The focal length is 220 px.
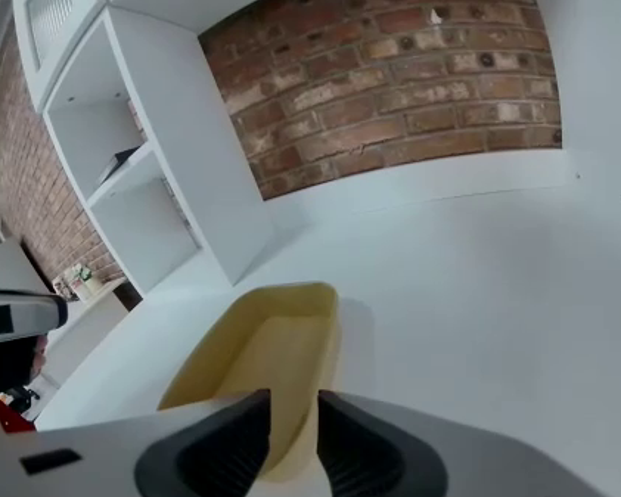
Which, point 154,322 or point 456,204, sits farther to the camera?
point 456,204

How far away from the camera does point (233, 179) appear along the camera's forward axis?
1.399 ft

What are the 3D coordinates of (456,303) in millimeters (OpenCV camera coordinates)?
(145, 50, 195)

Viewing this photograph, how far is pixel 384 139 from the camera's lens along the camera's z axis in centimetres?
49.9

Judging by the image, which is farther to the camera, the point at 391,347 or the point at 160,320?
the point at 160,320

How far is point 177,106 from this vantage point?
0.997ft

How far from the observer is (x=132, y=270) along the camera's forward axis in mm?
422

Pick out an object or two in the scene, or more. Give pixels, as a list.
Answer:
- brick wall [394, 37]

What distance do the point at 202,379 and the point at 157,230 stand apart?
0.502 m

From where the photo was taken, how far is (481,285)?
204 mm

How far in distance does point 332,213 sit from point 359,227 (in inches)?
4.12

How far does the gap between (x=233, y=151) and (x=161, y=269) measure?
345mm

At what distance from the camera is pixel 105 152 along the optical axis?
39.1cm

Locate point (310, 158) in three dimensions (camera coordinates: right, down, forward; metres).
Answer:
(0.002, -0.227, 0.550)

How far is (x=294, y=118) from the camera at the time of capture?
20.13 inches

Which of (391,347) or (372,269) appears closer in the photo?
(391,347)

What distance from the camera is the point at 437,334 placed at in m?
0.172

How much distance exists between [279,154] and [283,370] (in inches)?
20.51
